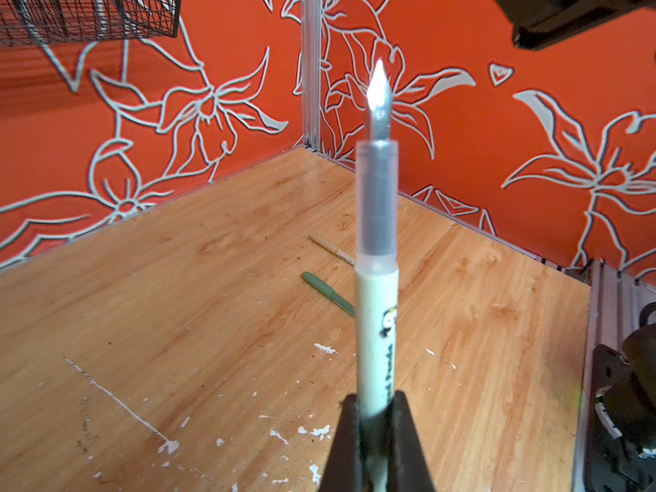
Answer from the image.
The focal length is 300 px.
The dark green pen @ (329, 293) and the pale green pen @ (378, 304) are 368 millimetres apart.
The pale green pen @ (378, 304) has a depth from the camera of 77 millimetres.
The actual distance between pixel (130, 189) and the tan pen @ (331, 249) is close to 375 millimetres.
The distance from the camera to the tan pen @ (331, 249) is 515 millimetres.
